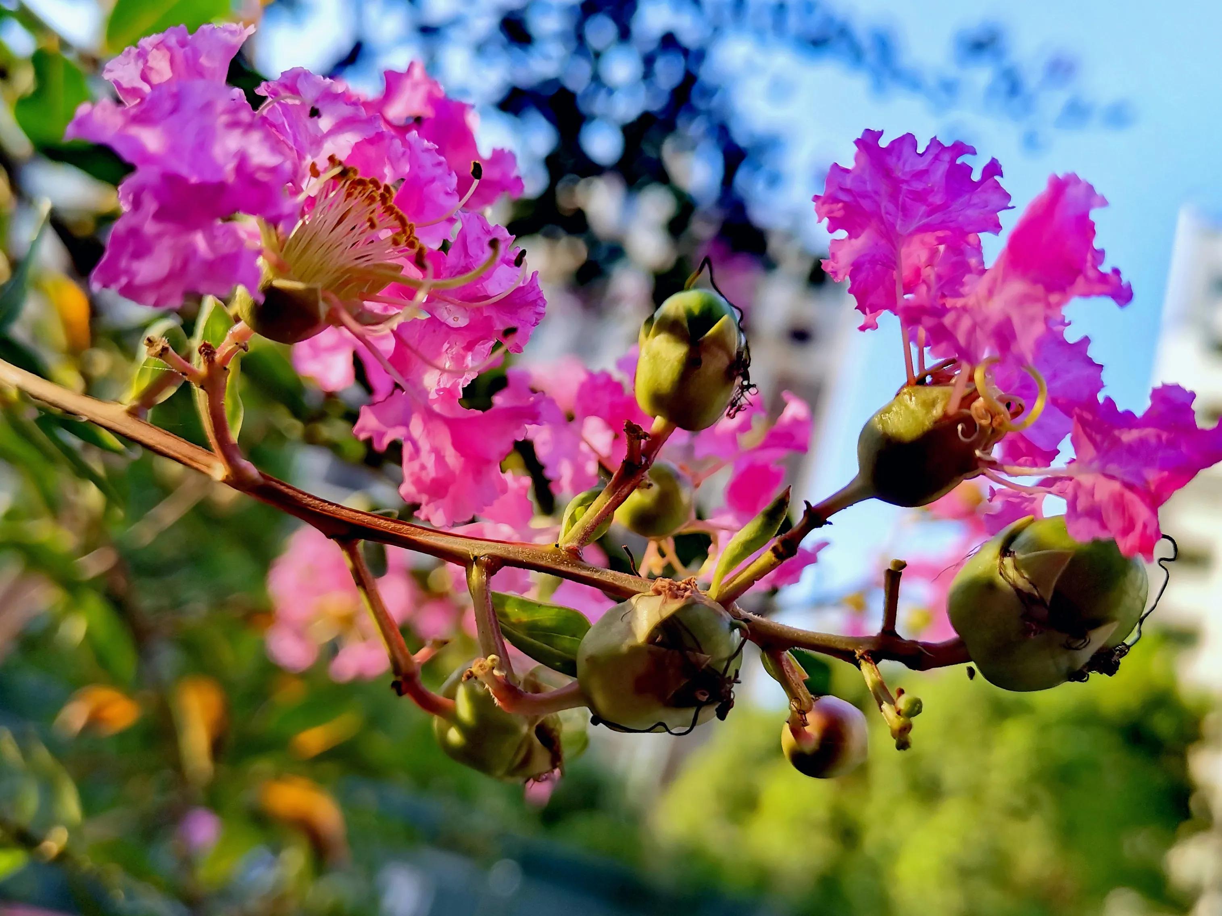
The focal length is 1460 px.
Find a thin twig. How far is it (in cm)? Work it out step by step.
Pixel: (393, 636)
Opposite edges: (342, 541), (441, 717)
Size in pixels = √((441 − 342)² + (717 − 541)²) = 202 px
True size ≈ 1.3 cm
Depth = focal length × true size / size in pixels = 1460 × 1.3 / 202 = 9.4 cm
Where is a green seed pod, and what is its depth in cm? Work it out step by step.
Pixel: (1045, 602)
Opposite edges: (954, 629), (1145, 573)
Size in pixels = √((1145 − 954)² + (629 − 573)²) = 199 px
True size ≈ 1.2 cm
Depth = focal length × true size / size in pixels = 1460 × 1.2 / 199 = 8.8 cm
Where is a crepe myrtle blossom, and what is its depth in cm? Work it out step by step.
Pixel: (328, 237)
Opposite edges: (119, 57), (533, 417)
Size in pixels = √((533 − 119)² + (417 − 57)²) = 549 px
True size ≈ 3.7 cm
Depth = focal length × true size / size in pixels = 1460 × 3.7 / 549 = 9.8 cm
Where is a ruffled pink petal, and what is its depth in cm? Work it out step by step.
Pixel: (194, 152)
Opposite edges: (80, 108), (295, 205)
Size in pixels = √((295 − 80)² + (205 − 108)²) = 236 px
True size ≈ 1.3 cm
Depth = focal length × true size / size in pixels = 1460 × 1.3 / 236 = 8.0 cm
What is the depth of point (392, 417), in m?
0.111
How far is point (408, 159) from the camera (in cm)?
9.9
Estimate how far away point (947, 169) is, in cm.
9.6
